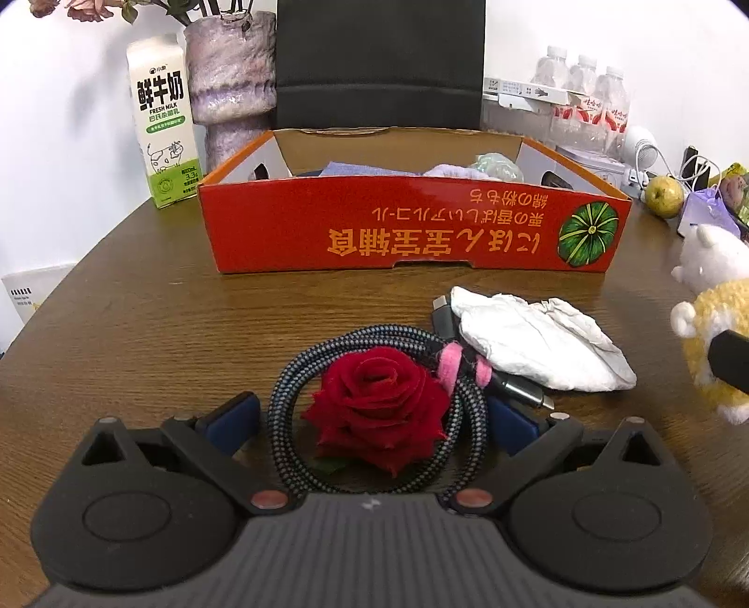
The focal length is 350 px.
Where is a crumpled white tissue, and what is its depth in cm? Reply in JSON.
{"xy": [539, 342], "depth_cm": 15.2}
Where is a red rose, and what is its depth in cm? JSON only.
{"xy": [379, 402], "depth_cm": 11.7}
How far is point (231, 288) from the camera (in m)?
0.234
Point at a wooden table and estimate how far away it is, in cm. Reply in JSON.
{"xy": [141, 337], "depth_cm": 19.3}
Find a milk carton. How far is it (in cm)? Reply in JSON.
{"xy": [162, 122], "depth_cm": 32.1}
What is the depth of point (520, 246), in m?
0.238
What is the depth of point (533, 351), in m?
0.148
